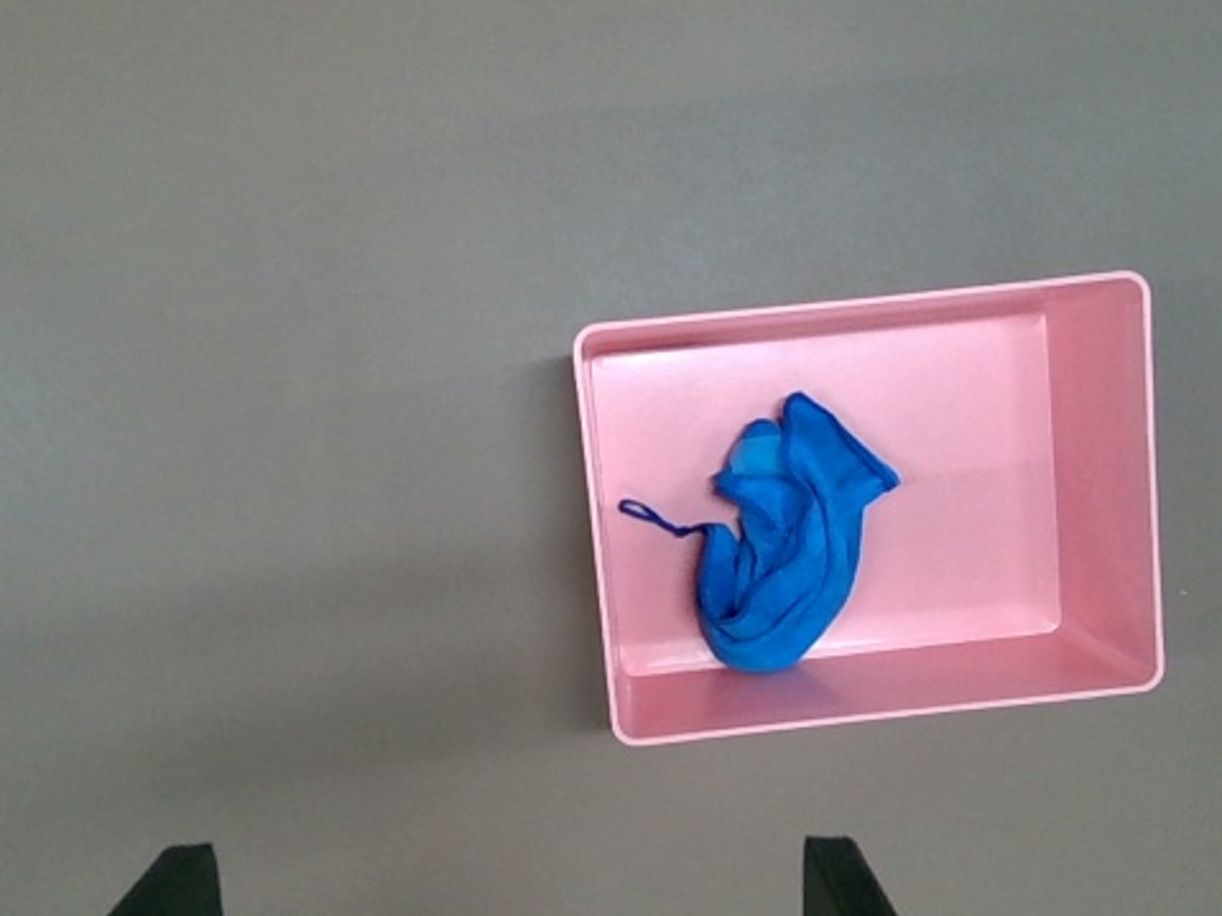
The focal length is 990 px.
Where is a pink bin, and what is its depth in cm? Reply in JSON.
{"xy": [1011, 560], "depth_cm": 66.1}
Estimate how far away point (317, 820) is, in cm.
68.5
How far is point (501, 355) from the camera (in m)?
0.65
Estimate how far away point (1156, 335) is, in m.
0.65
